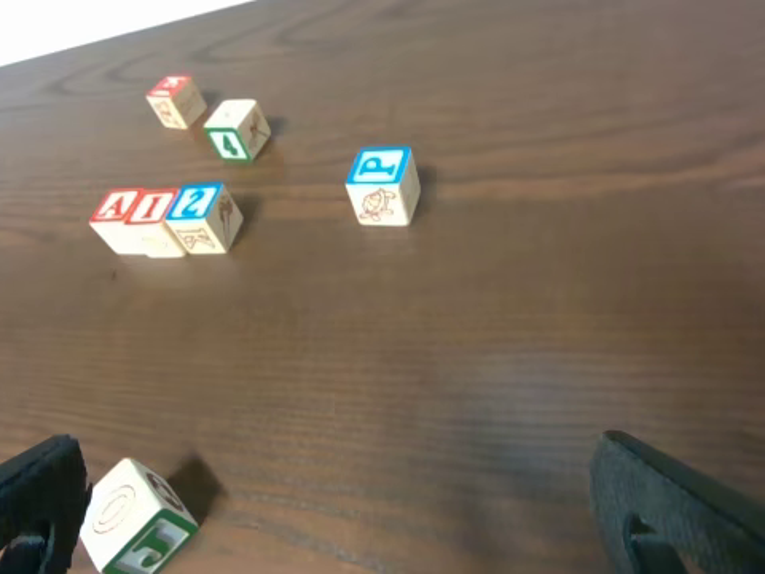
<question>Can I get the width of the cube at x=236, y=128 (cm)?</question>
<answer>I'd say 3.9 cm.</answer>
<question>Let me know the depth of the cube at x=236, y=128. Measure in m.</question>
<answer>Somewhere near 0.342 m.</answer>
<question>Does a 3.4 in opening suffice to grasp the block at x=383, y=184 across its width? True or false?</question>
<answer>True</answer>
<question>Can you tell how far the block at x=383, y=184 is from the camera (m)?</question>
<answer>Estimated at 0.262 m.</answer>
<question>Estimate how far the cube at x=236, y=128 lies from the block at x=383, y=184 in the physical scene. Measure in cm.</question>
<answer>Around 13.1 cm.</answer>
